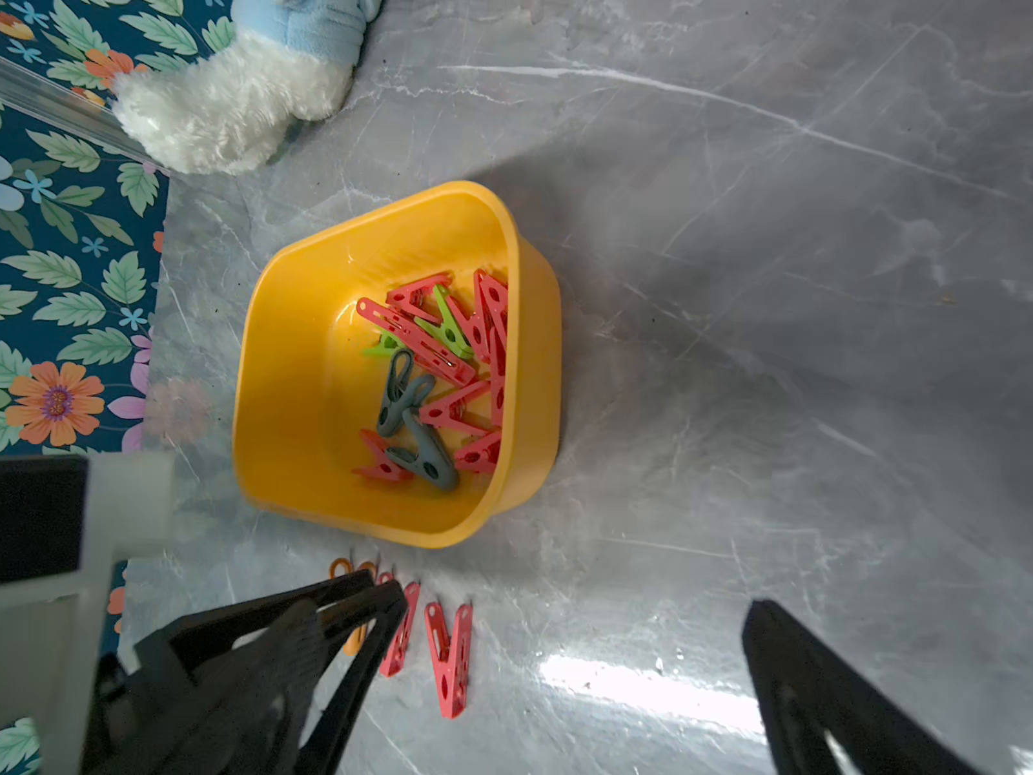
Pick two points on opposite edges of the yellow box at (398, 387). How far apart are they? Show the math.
True size ≈ 16.4 cm
Opposite edges: (389, 540), (411, 196)
Apparent size = √((411 − 389)² + (540 − 196)²) = 345 px
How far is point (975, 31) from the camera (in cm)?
16.3
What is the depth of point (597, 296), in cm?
23.7
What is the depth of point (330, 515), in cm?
23.6
